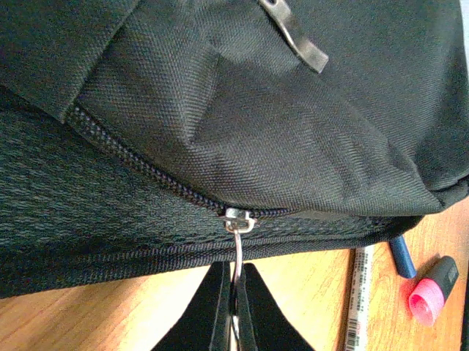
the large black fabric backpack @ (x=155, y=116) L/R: left
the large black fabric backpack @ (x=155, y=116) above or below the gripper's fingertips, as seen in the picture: above
